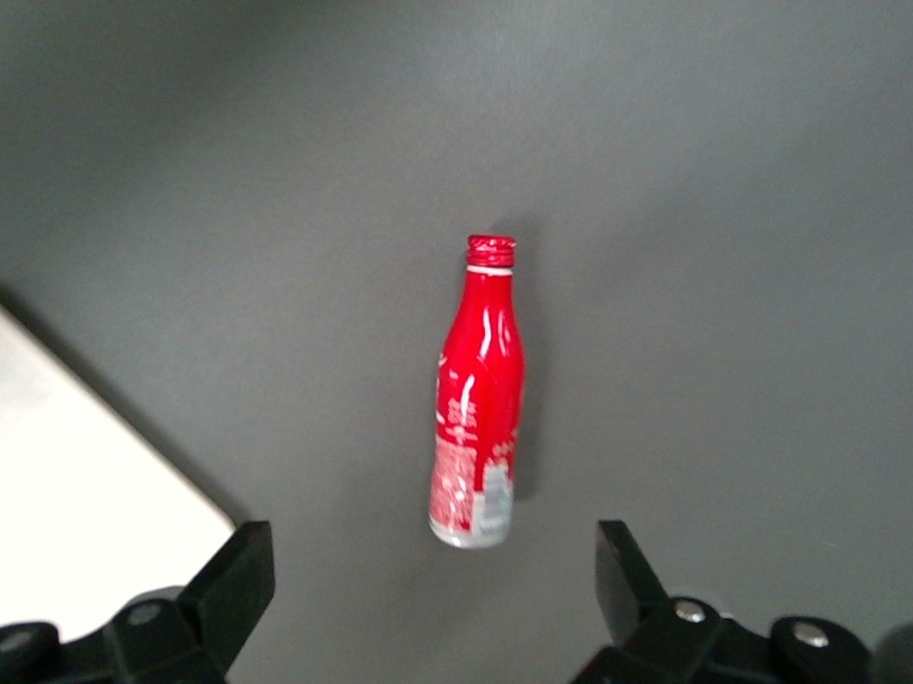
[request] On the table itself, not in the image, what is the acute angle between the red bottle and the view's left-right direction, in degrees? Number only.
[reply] 86
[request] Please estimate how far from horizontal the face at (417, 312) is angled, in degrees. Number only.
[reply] 0
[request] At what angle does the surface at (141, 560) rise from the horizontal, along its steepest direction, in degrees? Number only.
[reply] 1
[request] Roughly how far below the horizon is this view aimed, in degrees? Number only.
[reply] 79
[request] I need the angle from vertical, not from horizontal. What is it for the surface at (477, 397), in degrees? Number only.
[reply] 86
